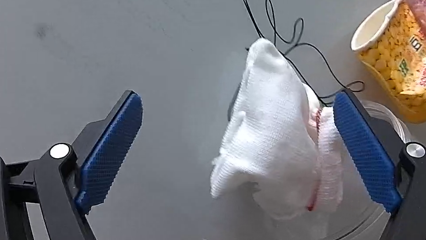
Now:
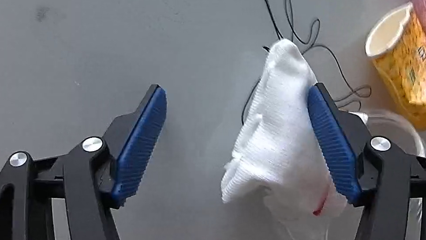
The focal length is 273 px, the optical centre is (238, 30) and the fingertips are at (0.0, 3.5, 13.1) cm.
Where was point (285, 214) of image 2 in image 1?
[277, 209]
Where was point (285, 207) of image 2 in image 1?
[272, 201]
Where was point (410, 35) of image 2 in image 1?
[399, 26]
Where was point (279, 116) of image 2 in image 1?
[260, 110]
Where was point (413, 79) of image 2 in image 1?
[405, 70]
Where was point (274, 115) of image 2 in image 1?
[254, 109]
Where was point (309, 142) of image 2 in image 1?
[292, 135]
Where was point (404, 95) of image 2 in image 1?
[394, 86]
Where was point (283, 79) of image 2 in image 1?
[262, 76]
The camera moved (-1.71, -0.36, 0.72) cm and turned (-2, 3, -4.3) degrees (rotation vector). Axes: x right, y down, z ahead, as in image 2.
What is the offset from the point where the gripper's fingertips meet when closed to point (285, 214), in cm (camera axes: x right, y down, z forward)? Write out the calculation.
Same point in image 1: (277, 209)
Lens distortion: too large to triangulate
Estimated depth: about 12.1 cm
Right of the camera: about 2.5 cm
Down from the camera: about 9.9 cm
Offset = (right, down, depth) - fingertips = (2.5, 9.9, 12.1) - (0.0, 3.5, 13.1) = (2.5, 6.4, -1.0) cm
If I closed now, would that point be between the fingertips? no
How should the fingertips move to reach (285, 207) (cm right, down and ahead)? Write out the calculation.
Same point in image 1: (272, 201)
Lens distortion: too large to triangulate
Estimated depth: about 11.8 cm
Right of the camera: about 2.4 cm
Down from the camera: about 9.2 cm
Offset = (right, down, depth) - fingertips = (2.4, 9.2, 11.8) - (0.0, 3.5, 13.1) = (2.4, 5.7, -1.3) cm
If I closed now, would that point be between the fingertips? no
